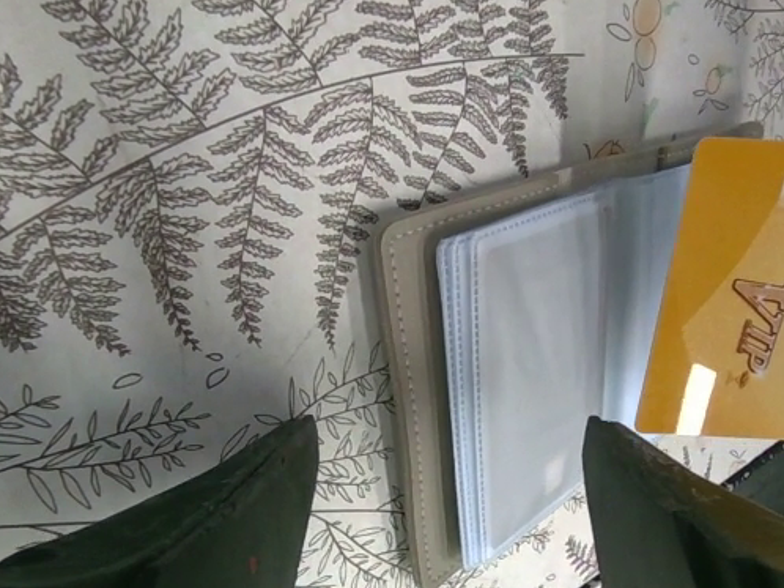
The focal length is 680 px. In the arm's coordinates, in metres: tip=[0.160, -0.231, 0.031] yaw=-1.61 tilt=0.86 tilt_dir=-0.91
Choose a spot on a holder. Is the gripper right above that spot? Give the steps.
Holder: pixel (532, 361)
Going straight down, the gripper lands at: (403, 409)
Gap right in the image ≈ 0.038 m
Gap up in the image ≈ 0.003 m
Image right, in the arm's axes = (cos(yaw), sin(yaw)) = (cos(-1.61), sin(-1.61)) = (-0.039, -0.999)
Image up, in the arm's axes = (-sin(yaw), cos(yaw)) = (0.999, -0.039)
Move = gap right × image right + gap up × image up = 0.038 × (-0.039, -0.999) + 0.003 × (0.999, -0.039) = (0.002, -0.038) m
Goal = tip + move = (0.160, -0.231) + (0.002, -0.038) = (0.162, -0.269) m
Distance to move = √(0.002² + (-0.038)²) = 0.038 m
Lined up (within 0.02 m)? 0.038 ≥ 0.02, so no
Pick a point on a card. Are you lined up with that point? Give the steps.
Card: pixel (775, 289)
Going straight down, the gripper lands at: (403, 409)
Gap right in the image ≈ 0.083 m
Gap up in the image ≈ 0.024 m
Image right, in the arm's axes = (cos(yaw), sin(yaw)) = (cos(-1.61), sin(-1.61)) = (-0.039, -0.999)
Image up, in the arm's axes = (-sin(yaw), cos(yaw)) = (0.999, -0.039)
Move = gap right × image right + gap up × image up = 0.083 × (-0.039, -0.999) + 0.024 × (0.999, -0.039) = (0.021, -0.084) m
Goal = tip + move = (0.160, -0.231) + (0.021, -0.084) = (0.181, -0.315) m
Distance to move = √(0.021² + (-0.084)²) = 0.087 m
Lined up (within 0.02 m)? 0.087 ≥ 0.02, so no
